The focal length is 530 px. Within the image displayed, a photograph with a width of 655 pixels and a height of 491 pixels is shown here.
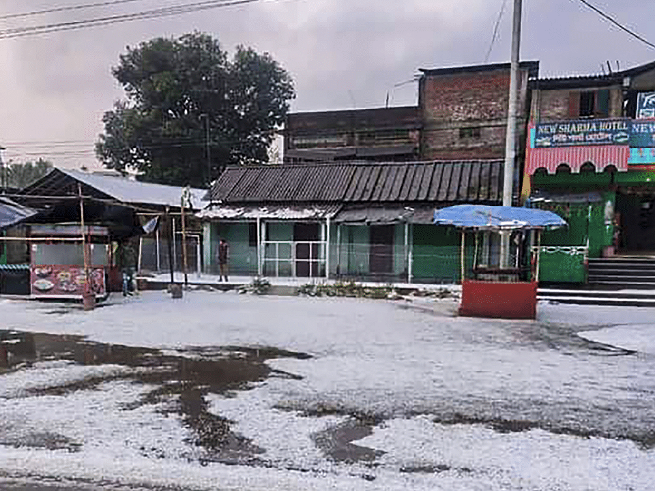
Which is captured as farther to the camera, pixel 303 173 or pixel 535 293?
pixel 303 173

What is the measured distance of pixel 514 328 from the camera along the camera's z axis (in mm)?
10604

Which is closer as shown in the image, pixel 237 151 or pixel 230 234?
pixel 230 234

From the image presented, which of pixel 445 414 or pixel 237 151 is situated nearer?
pixel 445 414

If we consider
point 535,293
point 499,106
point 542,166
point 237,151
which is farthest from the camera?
point 237,151

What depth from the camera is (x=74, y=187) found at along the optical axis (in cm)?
2025

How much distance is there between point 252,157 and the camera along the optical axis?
126 feet

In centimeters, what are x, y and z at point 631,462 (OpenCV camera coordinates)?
(247, 176, 448)

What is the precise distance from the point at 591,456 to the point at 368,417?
195 cm

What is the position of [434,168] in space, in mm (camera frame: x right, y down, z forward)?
(4025, -2927, 20192)

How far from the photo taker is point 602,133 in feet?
55.3

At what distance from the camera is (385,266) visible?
18675mm

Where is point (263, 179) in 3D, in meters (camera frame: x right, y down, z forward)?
(-2.64, -2.72, 21.53)

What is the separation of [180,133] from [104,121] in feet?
26.2

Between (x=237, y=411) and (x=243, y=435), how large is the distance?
2.18ft

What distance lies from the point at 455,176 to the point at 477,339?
36.2 ft

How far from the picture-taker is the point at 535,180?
18.2 meters

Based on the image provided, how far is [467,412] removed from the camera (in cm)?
560

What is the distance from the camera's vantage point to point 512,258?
1728 cm

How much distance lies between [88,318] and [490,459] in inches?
363

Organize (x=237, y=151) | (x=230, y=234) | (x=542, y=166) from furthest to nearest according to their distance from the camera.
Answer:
(x=237, y=151) → (x=230, y=234) → (x=542, y=166)

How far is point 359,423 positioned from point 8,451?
3.16 metres

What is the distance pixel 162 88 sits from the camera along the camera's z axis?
110ft
